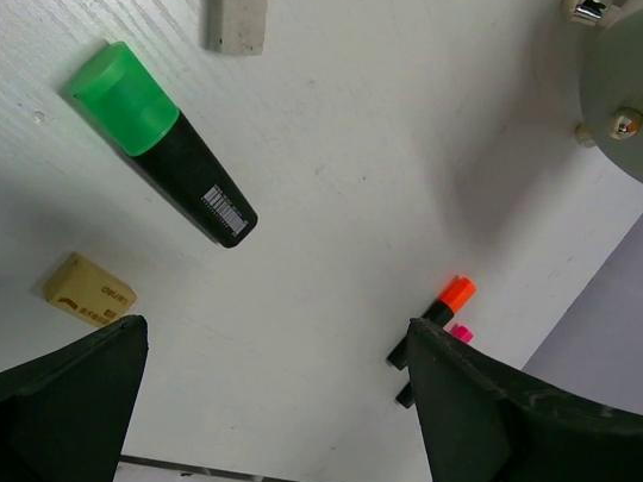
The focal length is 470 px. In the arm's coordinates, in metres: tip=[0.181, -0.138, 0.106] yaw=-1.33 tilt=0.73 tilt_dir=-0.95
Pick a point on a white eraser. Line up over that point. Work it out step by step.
White eraser: at (237, 16)
Where the gripper would land: (143, 214)
Error right in the picture ≈ 0.047 m
Error up in the picture ≈ 0.076 m
Picture right, in the arm's axes = (cos(yaw), sin(yaw)) = (cos(-1.33), sin(-1.33)) = (0.238, -0.971)
Picture up, in the arm's axes = (-sin(yaw), cos(yaw)) = (0.971, 0.238)
Move = error right × picture right + error up × picture up = 0.047 × (0.238, -0.971) + 0.076 × (0.971, 0.238) = (0.085, -0.028) m
New position = tip + move = (0.181, -0.138) + (0.085, -0.028) = (0.266, -0.166) m
Distance to move = √(0.085² + (-0.028)²) = 0.089 m
Lined up before the move (within 0.02 m)? 0.089 ≥ 0.02, so no
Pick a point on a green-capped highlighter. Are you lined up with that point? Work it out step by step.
Green-capped highlighter: at (156, 158)
Where the gripper would land: (143, 214)
Error right in the picture ≈ 0.005 m
Error up in the picture ≈ 0.029 m
Picture right, in the arm's axes = (cos(yaw), sin(yaw)) = (cos(-1.33), sin(-1.33)) = (0.238, -0.971)
Picture up, in the arm's axes = (-sin(yaw), cos(yaw)) = (0.971, 0.238)
Move = error right × picture right + error up × picture up = 0.005 × (0.238, -0.971) + 0.029 × (0.971, 0.238) = (0.029, 0.002) m
New position = tip + move = (0.181, -0.138) + (0.029, 0.002) = (0.210, -0.136) m
Distance to move = √(0.029² + 0.002²) = 0.029 m
Lined up (within 0.02 m)? 0.029 ≥ 0.02, so no
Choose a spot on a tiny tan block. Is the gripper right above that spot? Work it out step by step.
Tiny tan block: at (87, 290)
Where the gripper would land: (143, 214)
Error right in the picture ≈ -0.035 m
Error up in the picture ≈ -0.021 m
Picture right, in the arm's axes = (cos(yaw), sin(yaw)) = (cos(-1.33), sin(-1.33)) = (0.238, -0.971)
Picture up, in the arm's axes = (-sin(yaw), cos(yaw)) = (0.971, 0.238)
Move = error right × picture right + error up × picture up = -0.035 × (0.238, -0.971) + (-0.021) × (0.971, 0.238) = (-0.029, 0.029) m
New position = tip + move = (0.181, -0.138) + (-0.029, 0.029) = (0.152, -0.109) m
Distance to move = √((-0.029)² + 0.029²) = 0.041 m
Lined up (within 0.02 m)? 0.041 ≥ 0.02, so no
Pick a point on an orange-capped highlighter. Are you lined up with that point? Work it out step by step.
Orange-capped highlighter: at (443, 306)
Where the gripper would land: (143, 214)
Error right in the picture ≈ 0.249 m
Error up in the picture ≈ -0.176 m
Picture right, in the arm's axes = (cos(yaw), sin(yaw)) = (cos(-1.33), sin(-1.33)) = (0.238, -0.971)
Picture up, in the arm's axes = (-sin(yaw), cos(yaw)) = (0.971, 0.238)
Move = error right × picture right + error up × picture up = 0.249 × (0.238, -0.971) + (-0.176) × (0.971, 0.238) = (-0.112, -0.284) m
New position = tip + move = (0.181, -0.138) + (-0.112, -0.284) = (0.069, -0.422) m
Distance to move = √((-0.112)² + (-0.284)²) = 0.305 m
Lined up (within 0.02 m)? 0.305 ≥ 0.02, so no
